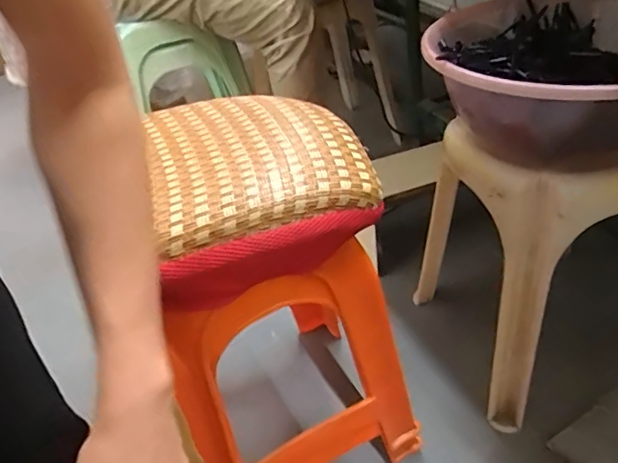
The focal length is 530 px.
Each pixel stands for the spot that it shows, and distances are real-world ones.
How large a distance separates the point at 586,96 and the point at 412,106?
113.8 centimetres

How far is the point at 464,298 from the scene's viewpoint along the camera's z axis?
1.037 m

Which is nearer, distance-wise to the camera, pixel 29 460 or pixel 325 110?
pixel 29 460

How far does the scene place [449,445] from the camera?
807mm

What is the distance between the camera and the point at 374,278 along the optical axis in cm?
60.8

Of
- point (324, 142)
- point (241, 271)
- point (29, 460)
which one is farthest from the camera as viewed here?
point (324, 142)

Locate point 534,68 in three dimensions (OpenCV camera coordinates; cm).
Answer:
(23.9, -17.3, 54.2)

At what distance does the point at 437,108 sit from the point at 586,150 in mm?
890

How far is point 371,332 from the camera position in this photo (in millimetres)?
627

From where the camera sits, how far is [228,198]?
501 mm

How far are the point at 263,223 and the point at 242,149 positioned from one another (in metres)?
0.116

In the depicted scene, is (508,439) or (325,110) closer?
(325,110)

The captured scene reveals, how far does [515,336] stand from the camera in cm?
73.6

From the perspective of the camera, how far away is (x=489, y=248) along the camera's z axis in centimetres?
96.3

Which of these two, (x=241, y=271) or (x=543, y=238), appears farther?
(x=543, y=238)

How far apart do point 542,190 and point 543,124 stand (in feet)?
0.349

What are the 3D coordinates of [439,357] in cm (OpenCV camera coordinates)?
(27.3, 26.3, 106.0)

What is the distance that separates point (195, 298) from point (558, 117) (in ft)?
1.308

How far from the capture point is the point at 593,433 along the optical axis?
28.41 inches

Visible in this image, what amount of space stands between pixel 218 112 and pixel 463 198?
1.739 feet

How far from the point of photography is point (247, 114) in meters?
0.639

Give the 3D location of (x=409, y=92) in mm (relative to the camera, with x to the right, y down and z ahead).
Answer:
(314, -427, 1609)

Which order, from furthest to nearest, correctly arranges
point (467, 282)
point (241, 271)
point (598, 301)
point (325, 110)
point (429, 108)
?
1. point (429, 108)
2. point (467, 282)
3. point (598, 301)
4. point (325, 110)
5. point (241, 271)
